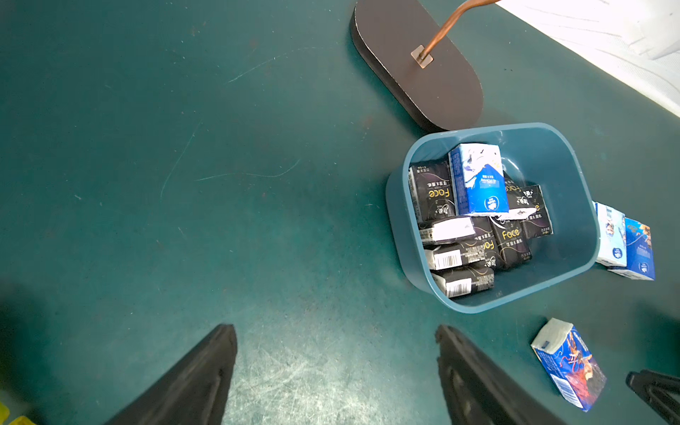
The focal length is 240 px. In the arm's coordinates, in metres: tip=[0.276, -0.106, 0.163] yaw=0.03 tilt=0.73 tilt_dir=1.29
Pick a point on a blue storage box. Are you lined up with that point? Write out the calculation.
Blue storage box: pixel (537, 152)
Where the gripper would land if it went straight down: (298, 294)
Offset right in the picture: about 0.290 m
Offset up in the picture: about 0.154 m
Picture right, in the arm's axes = (cos(yaw), sin(yaw)) = (cos(0.03), sin(0.03)) = (1.000, 0.030)
Picture up, in the arm's axes = (-sin(yaw), cos(yaw)) = (-0.030, 1.000)
Move = offset right * picture right + offset up * picture up = 0.290 * (1.000, 0.030) + 0.154 * (-0.030, 1.000) = (0.285, 0.163) m
Target = tip + move = (0.276, -0.106) + (0.285, 0.163) = (0.561, 0.057) m
Distance to move = sqrt(0.285^2 + 0.163^2) = 0.328 m
Lined up (within 0.02 m)? 0.328 >= 0.02, so no
